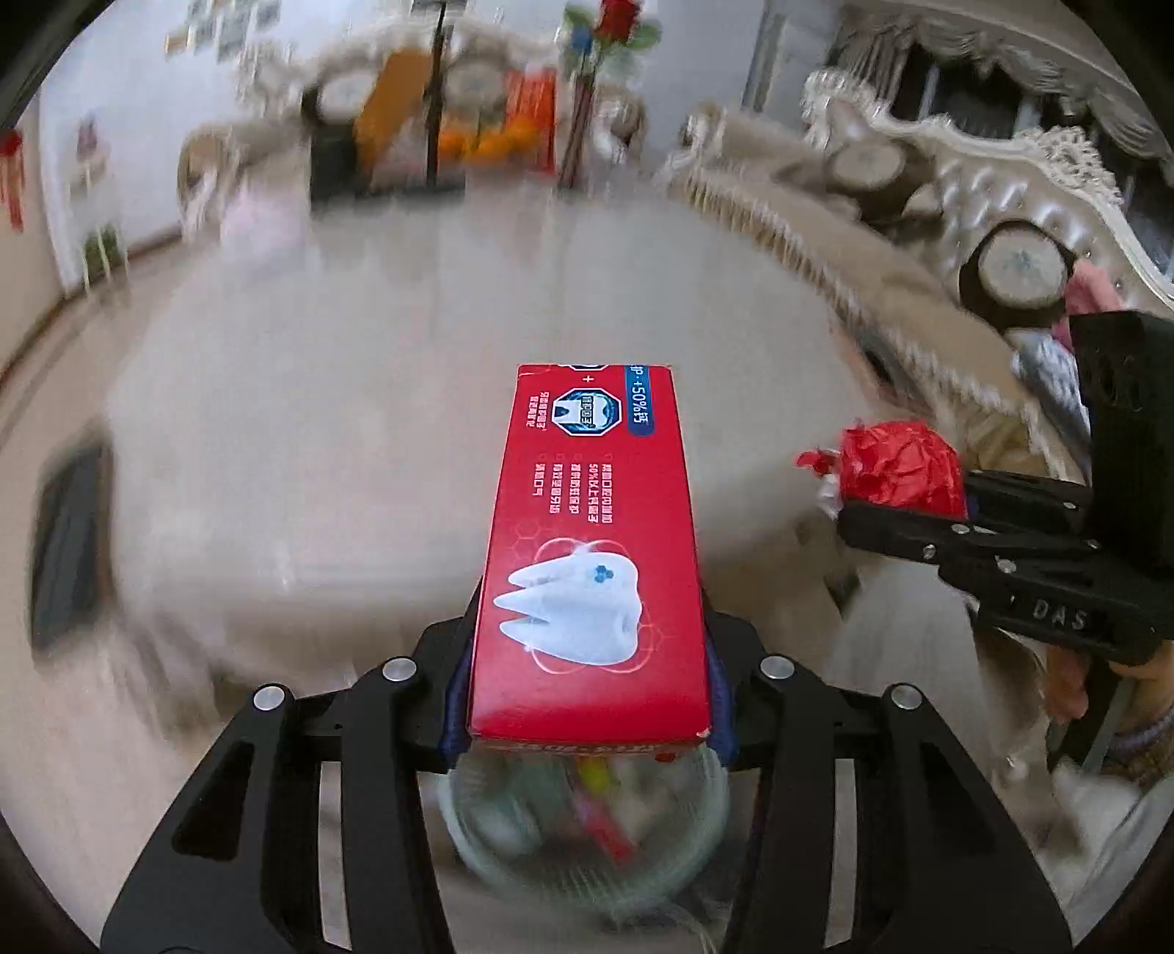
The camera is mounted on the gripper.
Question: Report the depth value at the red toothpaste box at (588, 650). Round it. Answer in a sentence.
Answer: Measured from the camera, the red toothpaste box at (588, 650) is 8 centimeters away.

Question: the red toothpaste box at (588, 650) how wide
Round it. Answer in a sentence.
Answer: For the red toothpaste box at (588, 650), the width is 4 centimeters.

